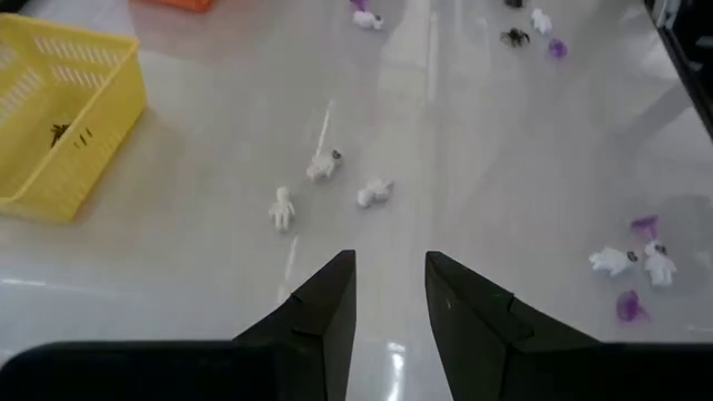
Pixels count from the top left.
[request] Suppose the spider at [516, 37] and a cup placed at the exact middle of the image trade positions. Which way does the cup travel, right or left?
[reply] right
[request] To push the yellow basket at [70, 71] out of the shot without it ever being centred, should the camera turn right or left?
[reply] right
